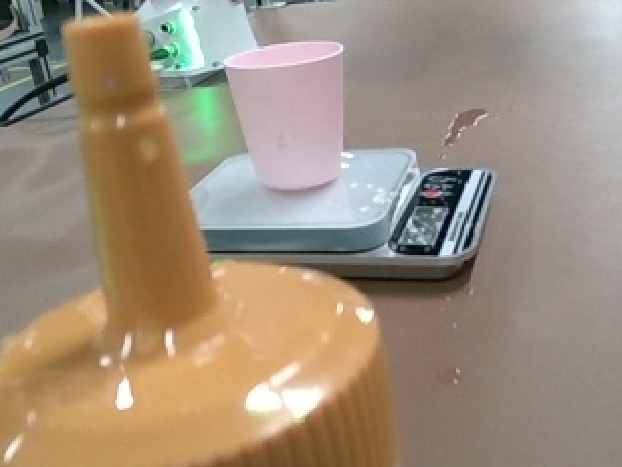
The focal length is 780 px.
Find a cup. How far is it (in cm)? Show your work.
Location: (289, 94)
Edge pixels: (239, 116), (342, 116)
Span in pixels = 342 - 239 = 103 px
Real span ≈ 6.4 cm
Depth = focal length · real span / span in pixels = 780 · 6.4 / 103 = 48.5 cm
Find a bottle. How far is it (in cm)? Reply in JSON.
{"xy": [182, 451], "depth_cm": 7.9}
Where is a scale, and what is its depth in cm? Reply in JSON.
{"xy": [392, 219], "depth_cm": 47.1}
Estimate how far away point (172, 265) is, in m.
0.086
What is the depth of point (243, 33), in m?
1.101
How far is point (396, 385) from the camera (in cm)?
35.8
